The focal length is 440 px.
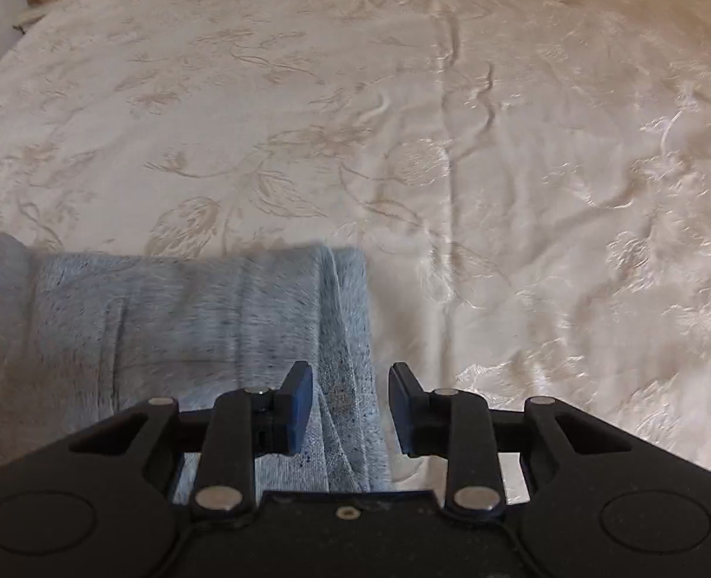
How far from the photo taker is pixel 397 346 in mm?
263

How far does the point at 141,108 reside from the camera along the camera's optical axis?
42.0 cm

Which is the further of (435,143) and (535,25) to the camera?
(535,25)

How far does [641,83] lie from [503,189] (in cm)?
31.6

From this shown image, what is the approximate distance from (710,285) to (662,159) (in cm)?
15.0

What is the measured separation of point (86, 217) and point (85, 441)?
0.333 m

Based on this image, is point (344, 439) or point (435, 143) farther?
point (435, 143)

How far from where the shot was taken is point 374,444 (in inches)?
9.09

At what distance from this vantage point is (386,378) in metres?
0.252

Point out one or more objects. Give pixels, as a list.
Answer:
- pants (149, 324)

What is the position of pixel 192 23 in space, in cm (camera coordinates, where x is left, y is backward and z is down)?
(25.3, -55.1, -41.0)

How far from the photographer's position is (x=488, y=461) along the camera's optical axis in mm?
69

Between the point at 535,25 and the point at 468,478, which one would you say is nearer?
the point at 468,478

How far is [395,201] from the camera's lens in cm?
32.2

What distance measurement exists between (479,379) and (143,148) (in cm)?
36.3

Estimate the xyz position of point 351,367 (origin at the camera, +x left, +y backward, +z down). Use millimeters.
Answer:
(2, -253, 46)

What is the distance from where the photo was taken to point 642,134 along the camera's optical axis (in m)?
0.368

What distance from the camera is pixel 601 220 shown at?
31.1 cm
